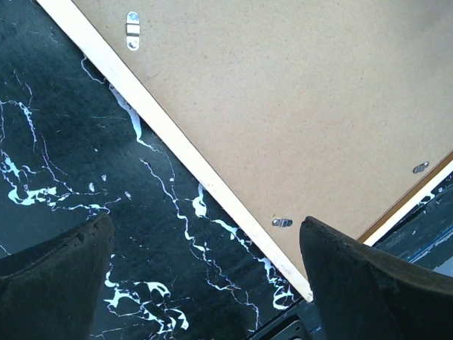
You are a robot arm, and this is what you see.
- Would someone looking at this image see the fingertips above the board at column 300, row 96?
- no
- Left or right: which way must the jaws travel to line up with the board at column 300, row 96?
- right
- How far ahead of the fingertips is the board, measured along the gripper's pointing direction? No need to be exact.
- 144mm
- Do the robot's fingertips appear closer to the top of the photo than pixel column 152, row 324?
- yes
